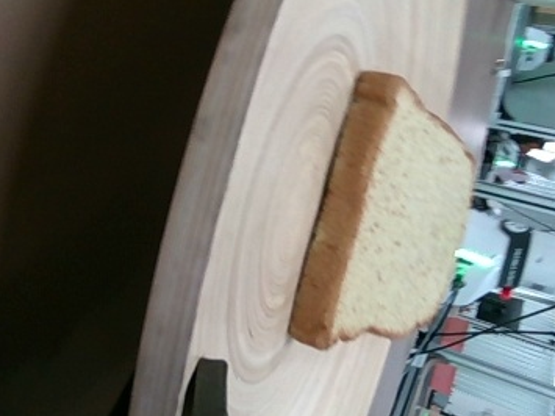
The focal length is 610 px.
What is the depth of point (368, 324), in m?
0.22
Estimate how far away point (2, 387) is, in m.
0.13
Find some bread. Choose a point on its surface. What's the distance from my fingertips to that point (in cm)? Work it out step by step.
Where the fingertips would meet: at (176, 395), depth ≈ 16.4 cm
Bread: at (394, 207), depth ≈ 22.2 cm
Forward = object depth − fingertip depth = 22.2 − 16.4 = 5.8 cm
Right of the fingertips ≈ 7.6 cm
Down from the fingertips ≈ -4.7 cm
Total distance = √(forward² + right² + down²) = √(5.8² + 7.6² + (-4.7)²) = 10.7 cm
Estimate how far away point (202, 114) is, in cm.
10.5
